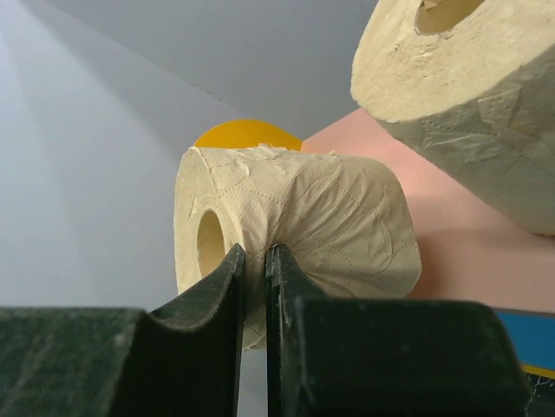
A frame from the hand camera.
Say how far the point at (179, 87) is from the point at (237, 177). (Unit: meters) Roughly 0.651 meters.
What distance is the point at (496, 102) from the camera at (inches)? Maybe 3.4 inches.
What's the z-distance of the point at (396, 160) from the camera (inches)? The camera is 11.0 inches from the point at (396, 160).
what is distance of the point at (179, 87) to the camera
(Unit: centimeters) 72.2 centimeters from the camera.
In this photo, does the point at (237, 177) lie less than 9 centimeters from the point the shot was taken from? no
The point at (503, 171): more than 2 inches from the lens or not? yes
